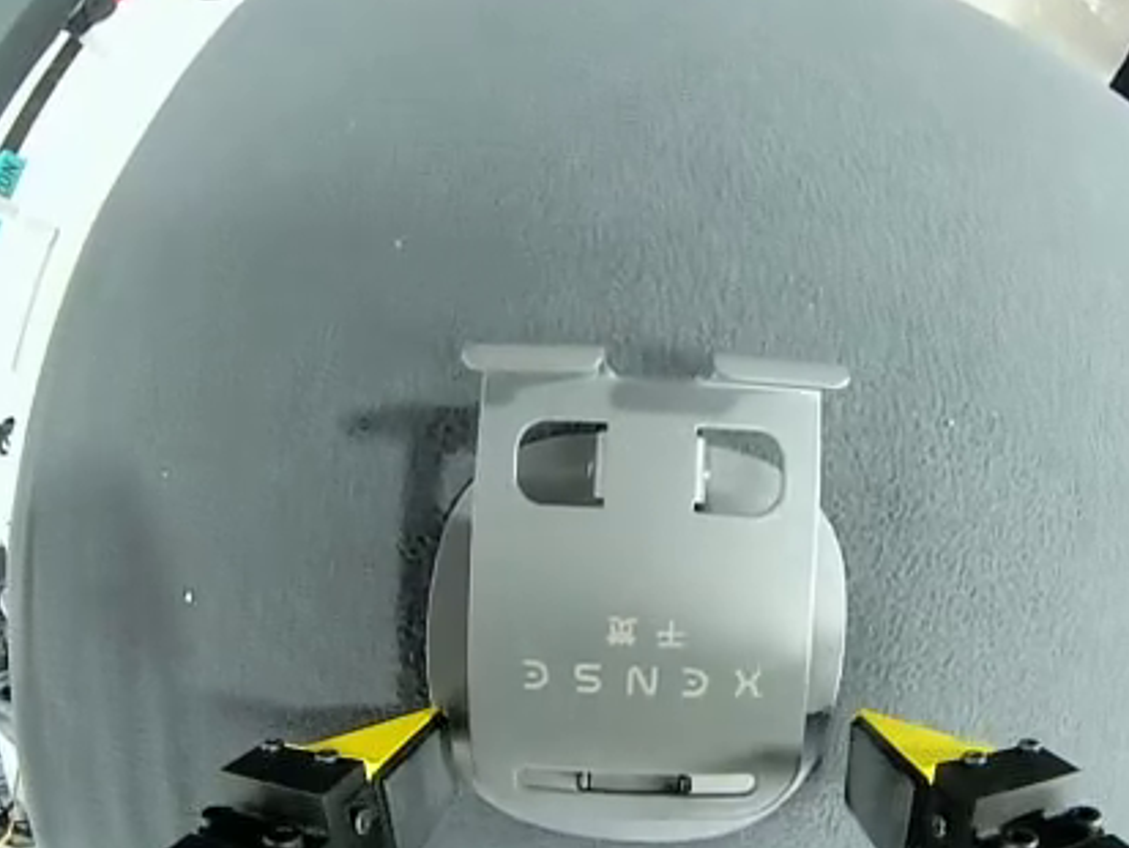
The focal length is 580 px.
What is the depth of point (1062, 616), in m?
0.116
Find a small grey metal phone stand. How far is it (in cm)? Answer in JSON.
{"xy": [638, 594], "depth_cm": 9.4}
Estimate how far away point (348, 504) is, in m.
0.110
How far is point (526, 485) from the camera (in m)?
0.097
